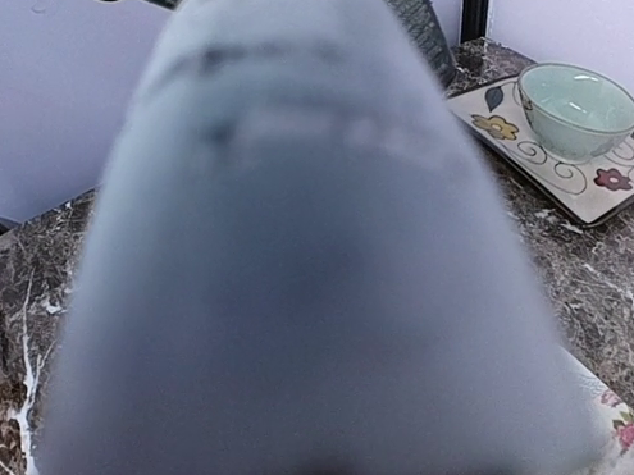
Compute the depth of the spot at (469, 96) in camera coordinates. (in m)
About 0.435 m
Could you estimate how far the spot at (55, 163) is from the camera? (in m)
About 0.415 m
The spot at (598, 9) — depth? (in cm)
About 41.8 cm
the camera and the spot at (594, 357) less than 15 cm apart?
No
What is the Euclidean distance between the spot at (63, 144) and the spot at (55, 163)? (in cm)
About 2.5 cm
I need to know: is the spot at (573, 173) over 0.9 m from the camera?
No
